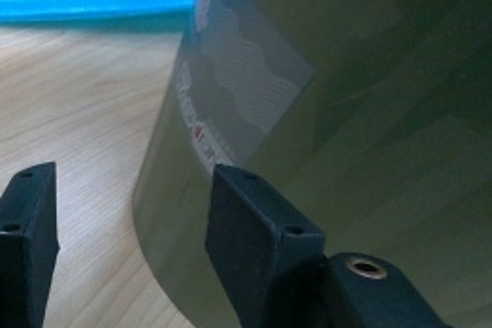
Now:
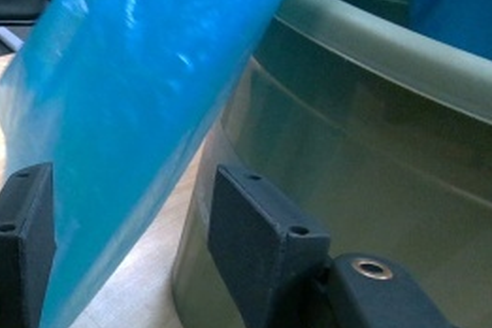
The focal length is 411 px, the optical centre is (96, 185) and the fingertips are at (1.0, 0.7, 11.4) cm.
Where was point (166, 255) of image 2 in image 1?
[129, 173]
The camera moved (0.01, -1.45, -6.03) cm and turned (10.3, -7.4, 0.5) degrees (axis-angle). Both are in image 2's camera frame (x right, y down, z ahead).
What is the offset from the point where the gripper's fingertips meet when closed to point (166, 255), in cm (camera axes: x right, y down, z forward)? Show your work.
Same point in image 1: (129, 173)
Lens distortion: small
Without the rotation = (129, 173) rotated by (-10.3, 7.4, -0.5) degrees = (184, 247)
Disparity in x = 184 - 166 = 18 px
Pixels from centre = 184 - 96 = 88 px
Depth = (focal length * move right - pixels from centre * move ahead) / disparity = (411 * 0.01 - 88 * (-6.03)) / 18 = (4.11 - (-530.64)) / 18 = 534.75 / 18 = 29.7 cm
Right of the camera = (x - centre x) * depth / focal length = (166 - 96) * 29.7 / 411 = 5.1 cm
Down from the camera = (y - centre y) * depth / focal length = (255 - 185) * 29.7 / 411 = 5.1 cm
Offset = (right, down, depth) - fingertips = (5.1, 5.1, 29.7) - (1.0, 0.7, 11.4) = (4.1, 4.4, 18.3) cm
Between the fingers? no
